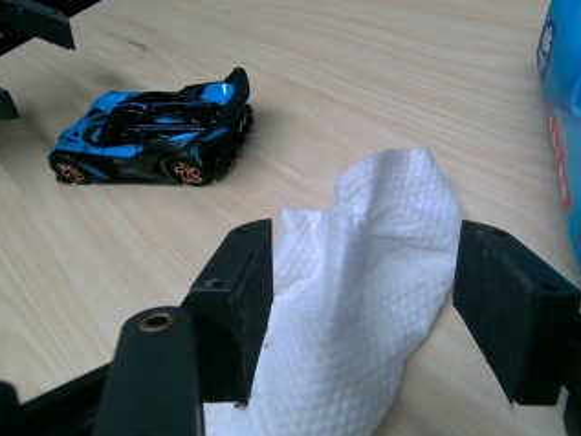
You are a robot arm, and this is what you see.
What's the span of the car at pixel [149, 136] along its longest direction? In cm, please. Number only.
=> 12.8
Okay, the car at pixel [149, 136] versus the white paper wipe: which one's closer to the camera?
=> white paper wipe
